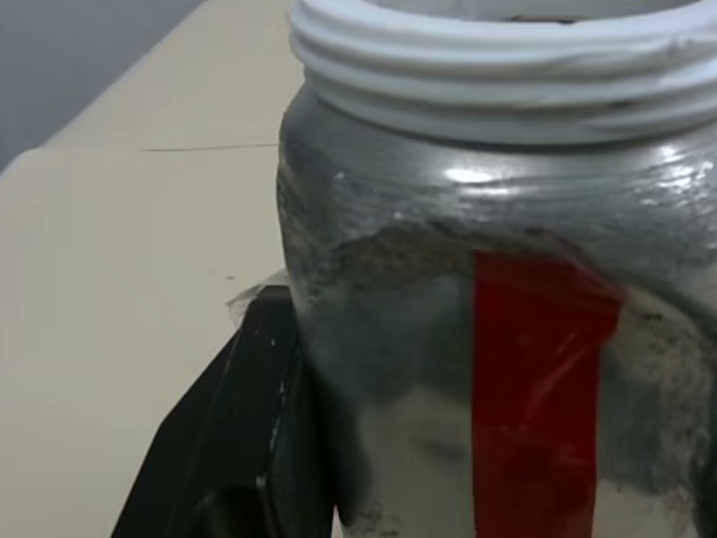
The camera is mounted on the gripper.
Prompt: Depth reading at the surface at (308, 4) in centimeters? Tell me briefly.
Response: It's about 5.9 cm away.

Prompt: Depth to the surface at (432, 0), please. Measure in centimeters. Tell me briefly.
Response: Looks like 7.5 cm.

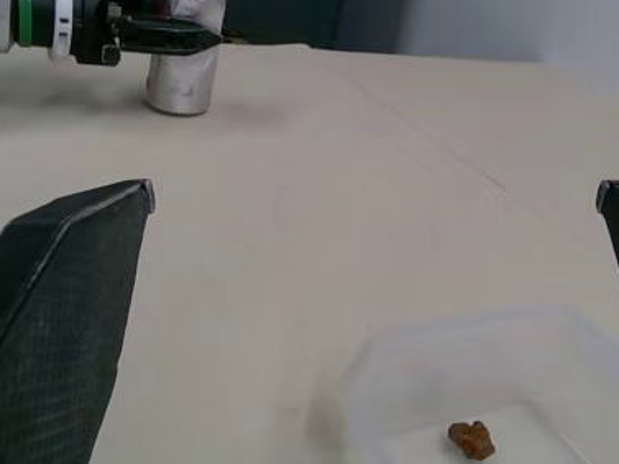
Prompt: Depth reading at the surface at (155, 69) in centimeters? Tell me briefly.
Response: It's about 47.7 cm away.

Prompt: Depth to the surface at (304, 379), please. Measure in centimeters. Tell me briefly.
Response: Looks like 28.0 cm.

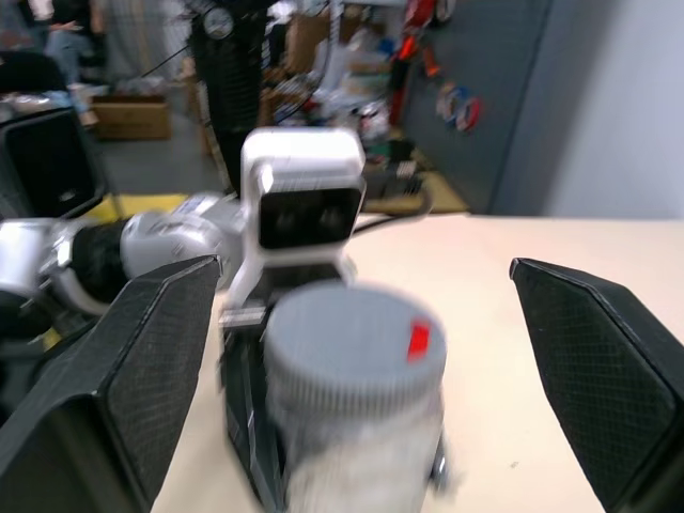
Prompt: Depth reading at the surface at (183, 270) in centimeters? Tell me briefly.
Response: It's about 8.2 cm away.

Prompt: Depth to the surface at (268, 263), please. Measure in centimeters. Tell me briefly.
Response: Looks like 19.9 cm.

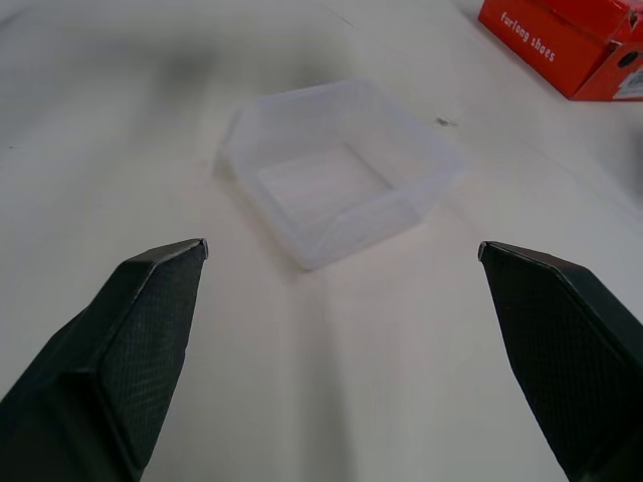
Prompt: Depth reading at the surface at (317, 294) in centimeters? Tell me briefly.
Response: It's about 21.0 cm away.

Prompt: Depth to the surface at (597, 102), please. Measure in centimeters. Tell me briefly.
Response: Looks like 40.6 cm.

